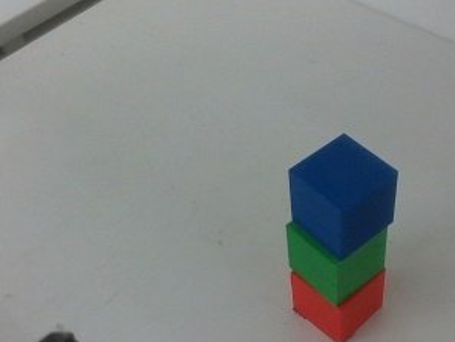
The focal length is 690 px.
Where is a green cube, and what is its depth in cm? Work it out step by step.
Position in the image: (337, 276)
Endpoints: (290, 262), (382, 269)
Size in pixels = √((382 - 290)² + (269 - 262)²) = 92 px
Actual size ≈ 6.6 cm
Distance from the camera = focal length × actual size / size in pixels = 690 × 6.6 / 92 = 49.5 cm
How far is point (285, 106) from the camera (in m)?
0.699
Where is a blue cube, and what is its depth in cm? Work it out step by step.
Position in the image: (343, 181)
Endpoints: (304, 159), (382, 228)
Size in pixels = √((382 - 304)² + (228 - 159)²) = 104 px
Actual size ≈ 6.9 cm
Distance from the camera = focal length × actual size / size in pixels = 690 × 6.9 / 104 = 45.8 cm
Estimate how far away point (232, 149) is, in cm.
66.5
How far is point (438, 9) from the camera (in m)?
0.729
